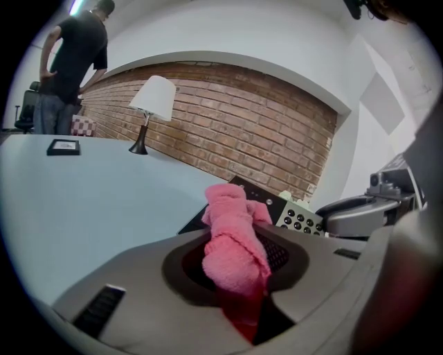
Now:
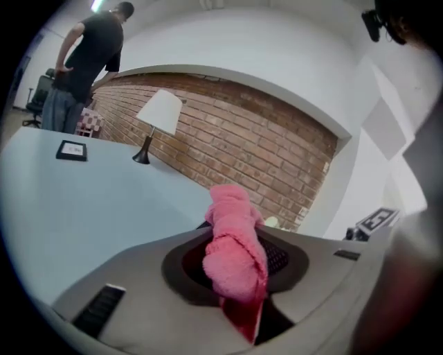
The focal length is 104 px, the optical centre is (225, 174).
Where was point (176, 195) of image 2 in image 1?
[180, 180]
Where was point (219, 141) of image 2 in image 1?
[217, 123]
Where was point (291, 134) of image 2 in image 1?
[291, 111]
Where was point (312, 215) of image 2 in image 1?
[320, 191]
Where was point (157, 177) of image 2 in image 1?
[157, 165]
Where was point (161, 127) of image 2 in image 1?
[156, 113]
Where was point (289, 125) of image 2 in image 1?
[288, 103]
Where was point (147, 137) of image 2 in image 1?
[142, 126]
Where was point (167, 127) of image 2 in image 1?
[162, 110]
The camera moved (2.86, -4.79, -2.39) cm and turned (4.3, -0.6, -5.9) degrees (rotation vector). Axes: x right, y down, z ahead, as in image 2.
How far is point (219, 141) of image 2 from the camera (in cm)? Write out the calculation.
Same point in image 1: (217, 123)
Lens distortion: small
With the camera's turn undone = (217, 123) rotated by (-4.3, 0.6, 5.9) degrees = (223, 132)
Disparity in y = 132 − 141 = -9 px, too small to triangulate
Depth ≈ 58.5 cm
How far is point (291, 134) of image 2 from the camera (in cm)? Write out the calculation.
Same point in image 1: (291, 111)
Lens distortion: too large to triangulate
Depth ≈ 51.6 cm
